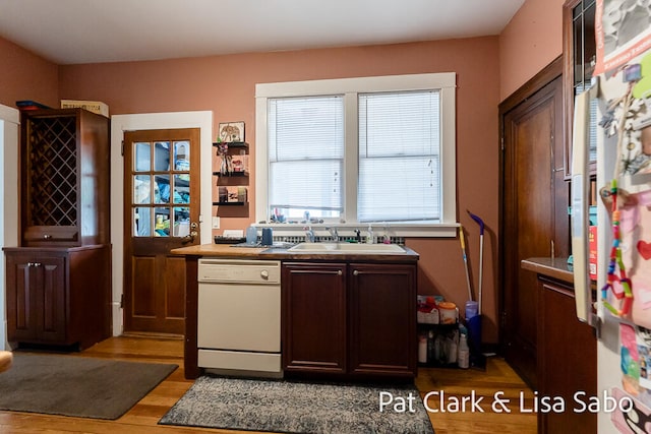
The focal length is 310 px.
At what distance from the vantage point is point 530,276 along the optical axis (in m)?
2.21

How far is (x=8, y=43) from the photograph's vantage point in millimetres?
2771

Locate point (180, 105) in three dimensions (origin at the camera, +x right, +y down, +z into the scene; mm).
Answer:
(-1404, -1084, 3039)

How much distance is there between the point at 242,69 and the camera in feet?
9.72

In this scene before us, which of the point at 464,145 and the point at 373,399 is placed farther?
the point at 464,145

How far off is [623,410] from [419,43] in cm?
280

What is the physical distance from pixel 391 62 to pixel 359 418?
9.01 ft

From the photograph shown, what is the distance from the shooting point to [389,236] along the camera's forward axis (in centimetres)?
272

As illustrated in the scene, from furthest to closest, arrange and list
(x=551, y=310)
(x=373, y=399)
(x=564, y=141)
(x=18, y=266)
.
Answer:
(x=18, y=266) > (x=373, y=399) > (x=564, y=141) > (x=551, y=310)

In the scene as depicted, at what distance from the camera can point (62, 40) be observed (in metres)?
2.77

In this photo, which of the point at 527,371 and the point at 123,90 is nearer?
the point at 527,371

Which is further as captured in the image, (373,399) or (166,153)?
(166,153)

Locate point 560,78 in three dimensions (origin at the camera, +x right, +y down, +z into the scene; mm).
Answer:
(1388, -815, 1849)

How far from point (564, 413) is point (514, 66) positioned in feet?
7.75

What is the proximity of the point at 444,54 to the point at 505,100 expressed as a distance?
661mm

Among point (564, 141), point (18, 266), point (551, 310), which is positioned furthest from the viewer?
point (18, 266)

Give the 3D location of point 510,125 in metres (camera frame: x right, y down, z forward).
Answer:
(1.47, -0.73, 2.50)

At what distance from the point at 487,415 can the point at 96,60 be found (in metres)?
4.42

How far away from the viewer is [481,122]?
2.71 metres

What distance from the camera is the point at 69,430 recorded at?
1712 mm

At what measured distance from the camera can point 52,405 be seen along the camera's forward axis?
1.92 m

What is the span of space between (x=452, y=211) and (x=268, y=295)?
5.52ft

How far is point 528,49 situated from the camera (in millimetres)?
2230
